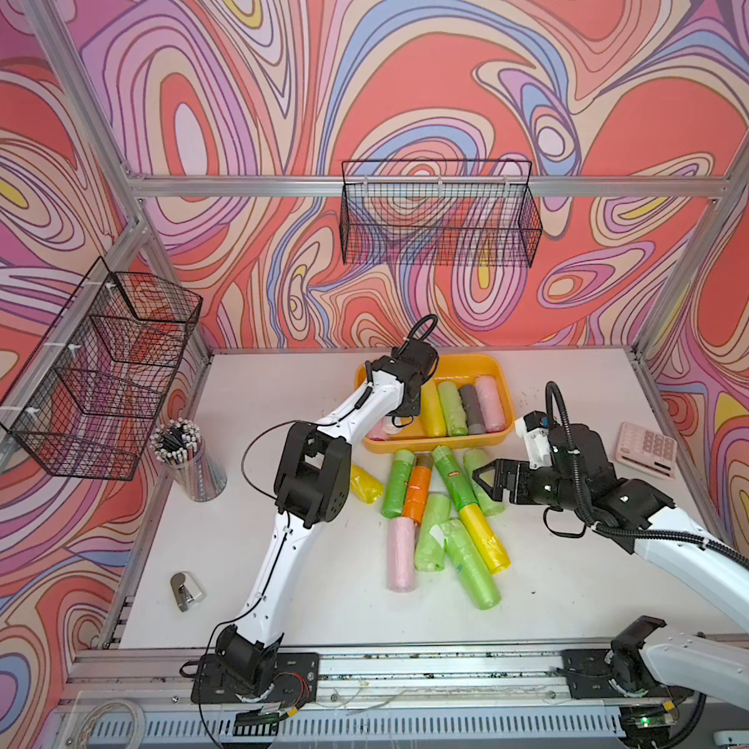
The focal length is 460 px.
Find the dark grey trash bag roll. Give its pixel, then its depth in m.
(474, 417), 1.041 m
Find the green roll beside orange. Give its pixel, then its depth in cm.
(399, 478), 94.9 cm
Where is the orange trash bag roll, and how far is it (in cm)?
(414, 507), 91.8 cm
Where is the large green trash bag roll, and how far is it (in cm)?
(477, 580), 81.4 cm
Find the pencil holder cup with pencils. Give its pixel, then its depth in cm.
(177, 443), 87.2 cm
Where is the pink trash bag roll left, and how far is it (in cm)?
(402, 532), 86.8 cm
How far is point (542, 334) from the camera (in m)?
1.241
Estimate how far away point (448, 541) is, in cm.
86.1
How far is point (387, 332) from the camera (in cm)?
122.8
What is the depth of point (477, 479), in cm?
76.0
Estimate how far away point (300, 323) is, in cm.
118.9
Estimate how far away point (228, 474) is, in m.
1.000
